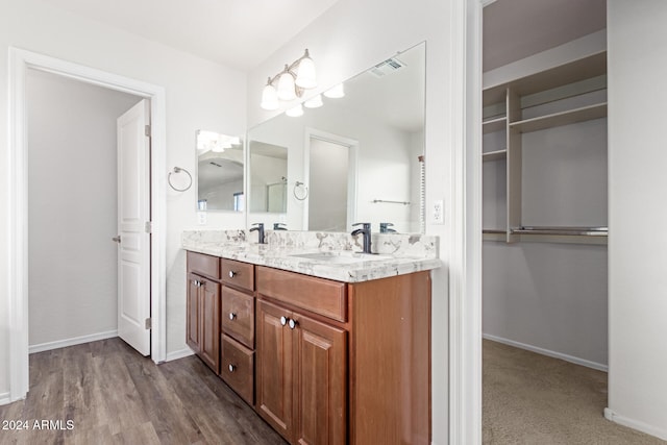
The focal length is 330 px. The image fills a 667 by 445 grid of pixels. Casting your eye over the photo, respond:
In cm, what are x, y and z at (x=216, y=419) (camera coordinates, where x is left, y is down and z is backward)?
(64, 107, -178)

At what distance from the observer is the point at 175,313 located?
8.66 feet

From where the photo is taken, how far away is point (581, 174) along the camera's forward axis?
2.57 m

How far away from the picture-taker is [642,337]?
1.71 m

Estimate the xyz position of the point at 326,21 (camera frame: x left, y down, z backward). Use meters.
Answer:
(0.04, -1.33, -2.17)

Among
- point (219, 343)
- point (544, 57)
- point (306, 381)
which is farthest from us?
point (544, 57)

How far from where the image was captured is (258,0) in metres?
2.04

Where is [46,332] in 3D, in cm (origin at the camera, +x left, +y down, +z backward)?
(242, 93, -275)

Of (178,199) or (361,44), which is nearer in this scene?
(361,44)

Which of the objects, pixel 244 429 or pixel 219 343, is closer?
pixel 244 429

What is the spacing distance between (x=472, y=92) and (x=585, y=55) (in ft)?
5.19

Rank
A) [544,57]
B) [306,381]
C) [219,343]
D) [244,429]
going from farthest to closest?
[544,57]
[219,343]
[244,429]
[306,381]

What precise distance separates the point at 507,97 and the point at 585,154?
2.46 feet

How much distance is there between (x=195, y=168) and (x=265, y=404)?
195cm

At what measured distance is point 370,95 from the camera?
1925 millimetres

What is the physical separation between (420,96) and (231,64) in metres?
1.97

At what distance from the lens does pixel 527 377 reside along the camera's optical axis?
7.59 ft

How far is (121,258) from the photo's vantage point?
2953 millimetres

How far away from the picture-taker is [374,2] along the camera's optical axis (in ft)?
6.07

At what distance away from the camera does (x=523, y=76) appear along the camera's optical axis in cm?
259

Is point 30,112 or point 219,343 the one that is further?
point 30,112

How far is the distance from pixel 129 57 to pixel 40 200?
1.45m

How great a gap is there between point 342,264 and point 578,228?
7.33 feet
